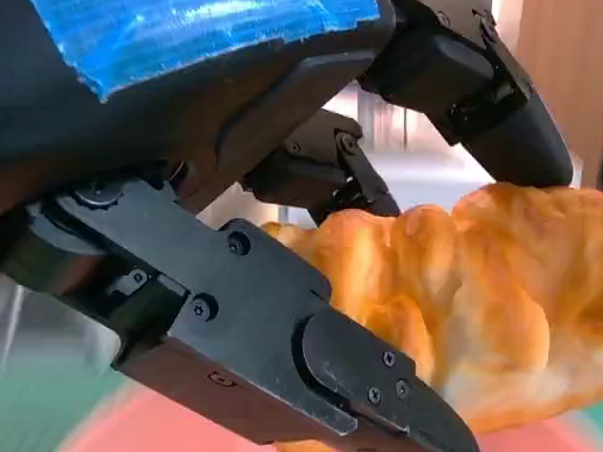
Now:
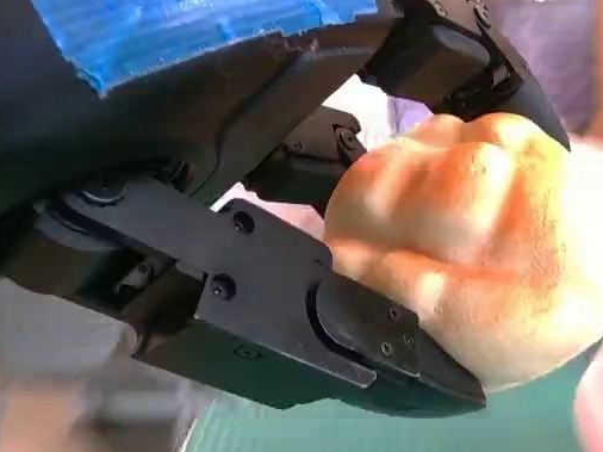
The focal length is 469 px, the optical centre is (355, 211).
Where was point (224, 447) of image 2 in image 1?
out of view
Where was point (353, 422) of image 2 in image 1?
[5, 426]
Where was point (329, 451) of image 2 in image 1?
out of view
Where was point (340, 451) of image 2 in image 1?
out of view
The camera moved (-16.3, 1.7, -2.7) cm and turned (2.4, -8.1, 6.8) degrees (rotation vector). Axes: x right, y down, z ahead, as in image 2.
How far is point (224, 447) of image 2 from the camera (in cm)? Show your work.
Match in image 1: out of view, so can't triangulate
Depth ~ 33.3 cm
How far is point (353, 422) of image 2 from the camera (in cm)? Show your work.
Match in image 1: (5, 426)
Lens distortion: small
Without the rotation = (5, 426) rotated by (-2.4, 8.1, -6.8) degrees = (119, 465)
Shift in x = 119 - 353 = -234 px
Pixels from centre = 119 - 355 = -236 px
Depth = (focal length * move right - pixels from centre * move ahead) / shift = (469 * (-16.3) - (-236) * (-2.7)) / (-234) = (-7644.7 - 637.2) / (-234) = -8281.9 / (-234) = 35.4 cm
